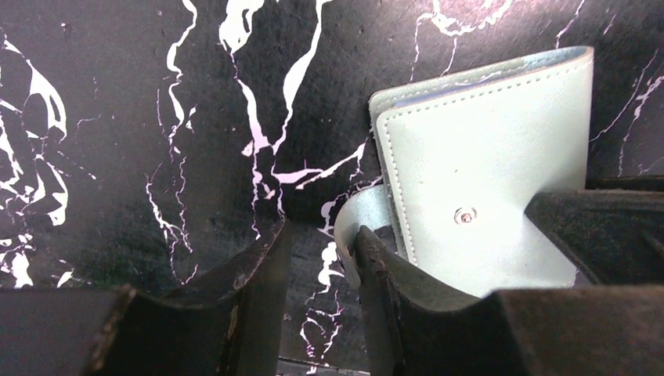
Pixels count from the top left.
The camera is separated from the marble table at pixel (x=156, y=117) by 0.142 m.
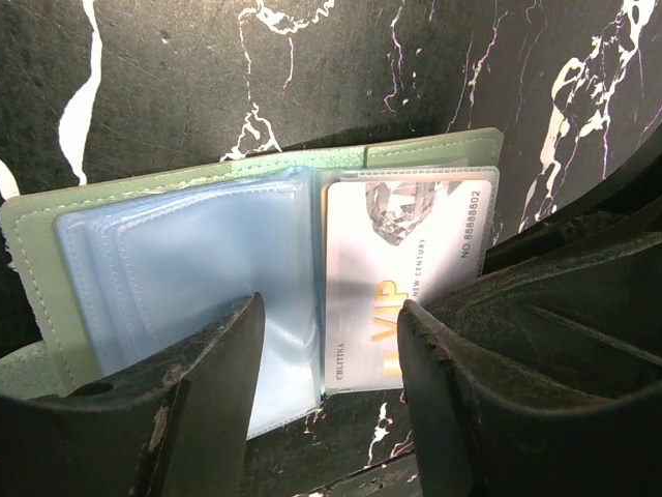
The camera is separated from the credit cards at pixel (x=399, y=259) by 0.152 m.
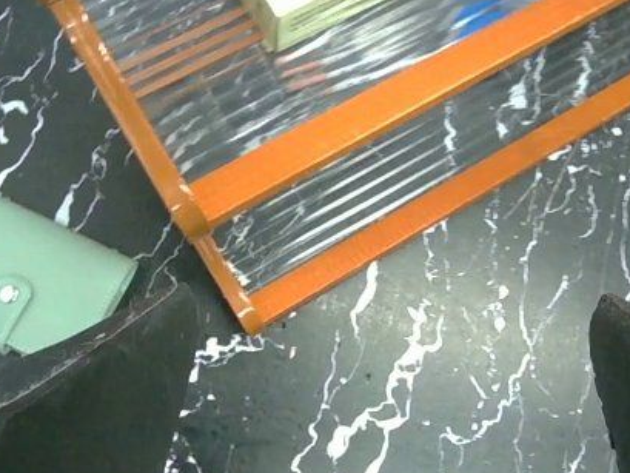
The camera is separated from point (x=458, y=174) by 0.436 m.
